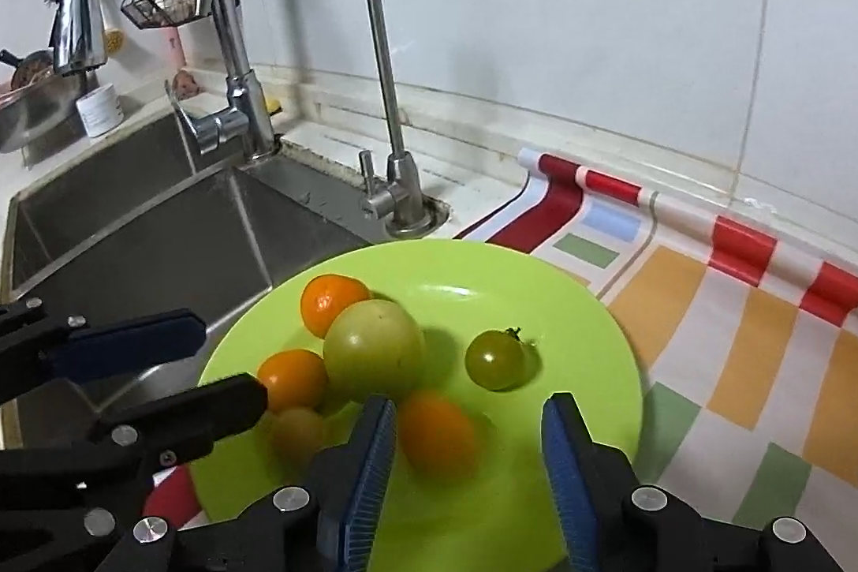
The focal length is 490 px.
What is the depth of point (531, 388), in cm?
23.0
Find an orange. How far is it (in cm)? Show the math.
Pixel: (327, 293)
Endpoints: (302, 321), (353, 278)
Span in pixels = √((353 − 302)² + (321 − 278)²) = 67 px
Real span ≈ 3.6 cm
Depth = focal length × real span ÷ span in pixels = 490 × 3.6 ÷ 67 = 26.3 cm
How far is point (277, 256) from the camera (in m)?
0.569
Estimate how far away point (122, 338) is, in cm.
12.9
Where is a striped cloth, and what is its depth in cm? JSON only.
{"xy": [800, 390], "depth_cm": 21.3}
